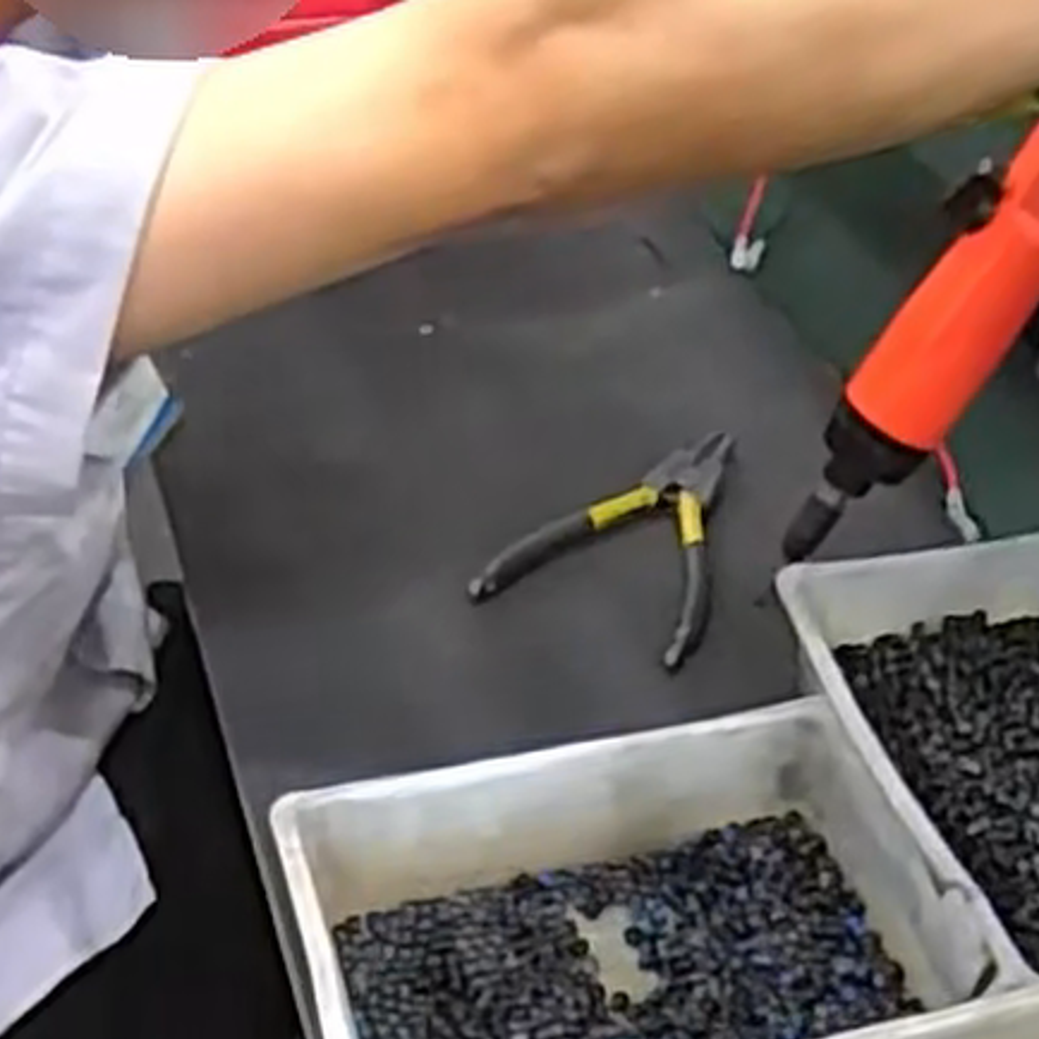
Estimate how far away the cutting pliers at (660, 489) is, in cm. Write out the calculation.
Opposite edges: (467, 583), (711, 581)
Actual size across the line of sight: about 10.7 cm
Size in pixels = sqrt((711 - 467)^2 + (583 - 581)^2) = 244 px
Focal length: about 1690 px
Distance = focal length * actual size / size in pixels = 1690 * 10.7 / 244 = 74.1 cm
